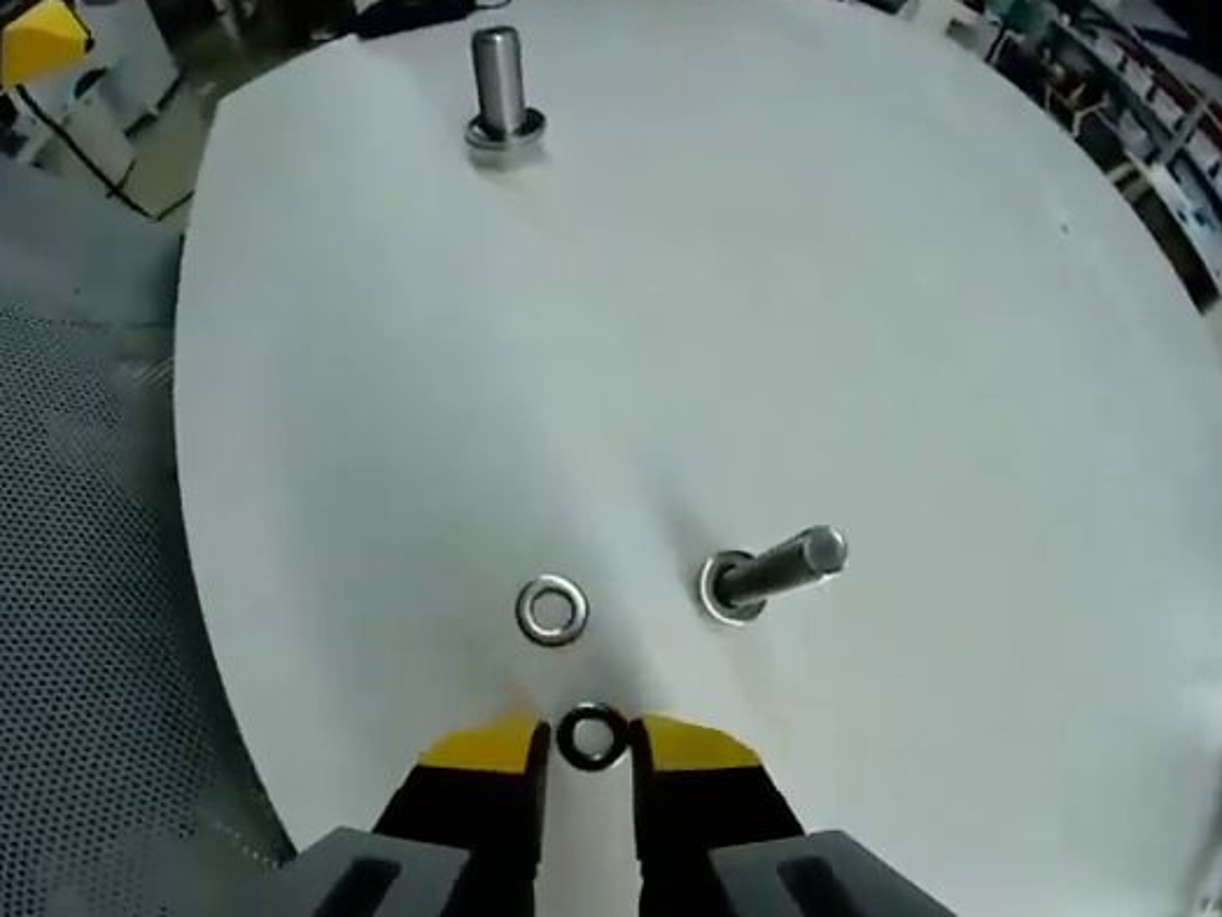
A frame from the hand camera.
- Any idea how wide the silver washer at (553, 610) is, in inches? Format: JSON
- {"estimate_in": 0.8}
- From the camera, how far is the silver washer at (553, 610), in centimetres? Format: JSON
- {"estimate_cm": 13.2}
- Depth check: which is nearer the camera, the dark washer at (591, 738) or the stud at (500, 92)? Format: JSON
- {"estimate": "dark washer"}
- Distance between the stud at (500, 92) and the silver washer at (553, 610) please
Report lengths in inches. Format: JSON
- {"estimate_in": 7.8}
